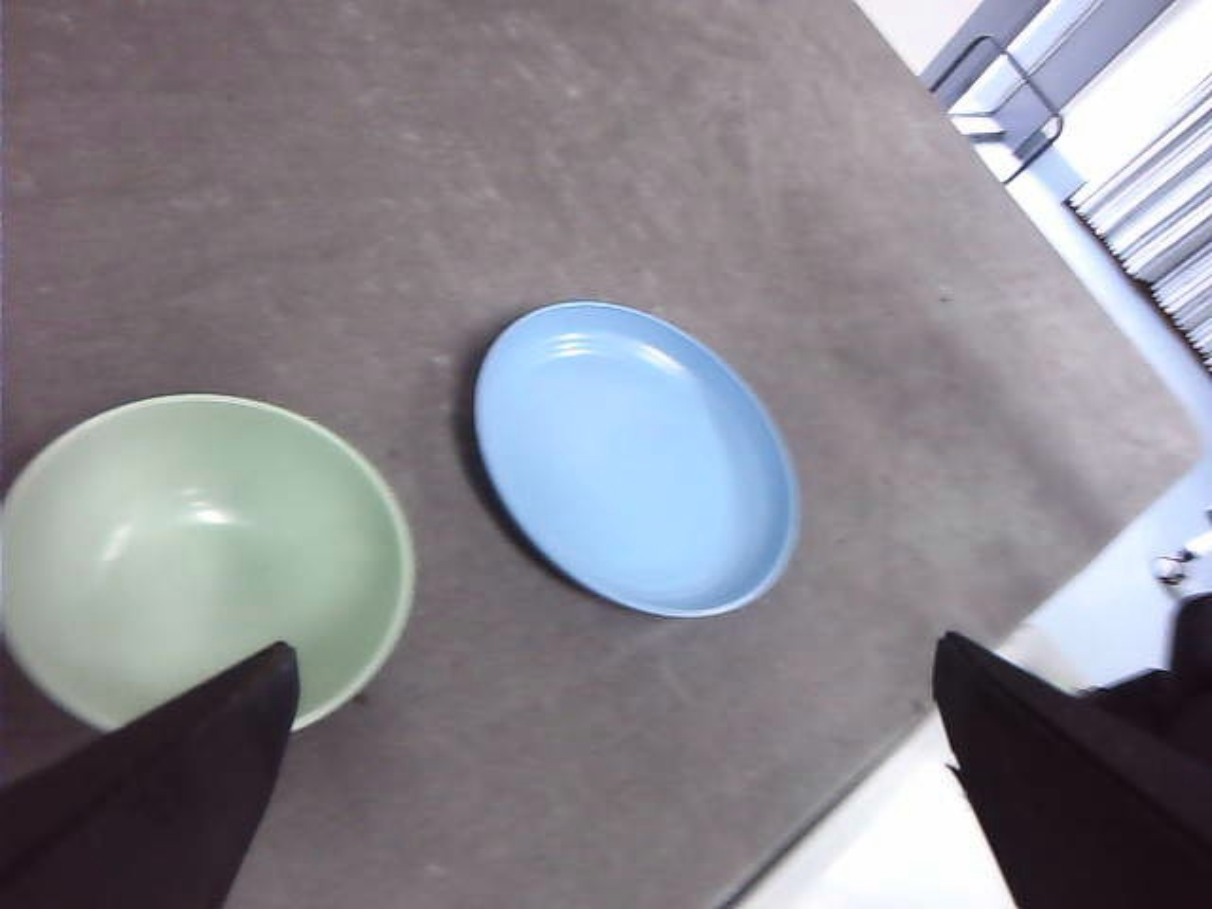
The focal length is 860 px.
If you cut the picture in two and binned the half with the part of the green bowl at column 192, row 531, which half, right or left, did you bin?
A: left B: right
A
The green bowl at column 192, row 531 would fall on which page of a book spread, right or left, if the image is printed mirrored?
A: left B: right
B
